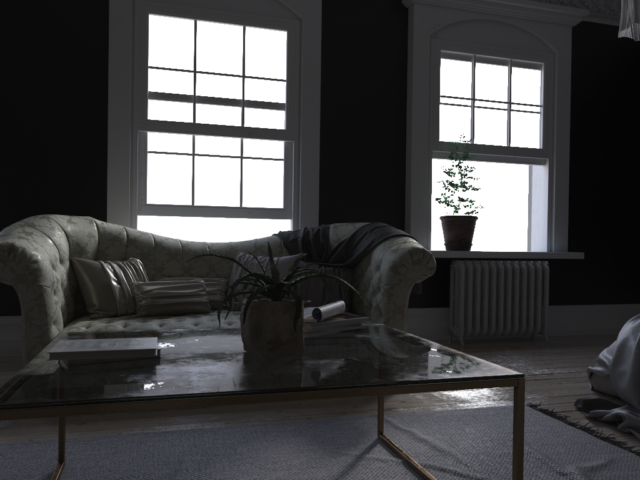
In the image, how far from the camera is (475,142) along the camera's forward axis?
223 inches

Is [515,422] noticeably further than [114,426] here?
No

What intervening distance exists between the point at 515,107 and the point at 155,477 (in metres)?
5.08

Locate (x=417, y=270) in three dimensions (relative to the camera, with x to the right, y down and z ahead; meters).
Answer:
(0.66, 0.13, 3.74)

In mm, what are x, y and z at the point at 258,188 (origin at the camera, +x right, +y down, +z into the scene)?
(-565, -575, 5088)

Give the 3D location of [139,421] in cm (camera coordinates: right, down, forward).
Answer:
(-95, 90, 292)

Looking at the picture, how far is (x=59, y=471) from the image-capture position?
2.20 meters

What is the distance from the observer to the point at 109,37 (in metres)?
4.61

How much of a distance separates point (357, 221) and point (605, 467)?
3.36m

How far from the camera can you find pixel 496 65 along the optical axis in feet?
18.7

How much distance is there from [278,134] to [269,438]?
3.09 meters

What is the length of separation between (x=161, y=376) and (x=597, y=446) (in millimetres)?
2145

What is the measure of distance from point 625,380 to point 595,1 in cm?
473

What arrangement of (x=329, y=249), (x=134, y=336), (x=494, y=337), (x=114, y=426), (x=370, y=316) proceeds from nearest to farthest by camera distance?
1. (x=134, y=336)
2. (x=114, y=426)
3. (x=370, y=316)
4. (x=329, y=249)
5. (x=494, y=337)

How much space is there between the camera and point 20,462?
2348mm

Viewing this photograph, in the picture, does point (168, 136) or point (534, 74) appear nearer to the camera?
point (168, 136)

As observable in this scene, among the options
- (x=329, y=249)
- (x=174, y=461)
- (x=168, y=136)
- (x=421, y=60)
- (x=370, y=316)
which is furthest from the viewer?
(x=421, y=60)

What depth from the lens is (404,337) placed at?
2.29 metres

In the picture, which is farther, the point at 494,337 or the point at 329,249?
the point at 494,337

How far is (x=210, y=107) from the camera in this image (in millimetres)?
4905

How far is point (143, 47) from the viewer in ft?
15.5

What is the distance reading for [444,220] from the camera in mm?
5459

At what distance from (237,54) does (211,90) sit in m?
0.40
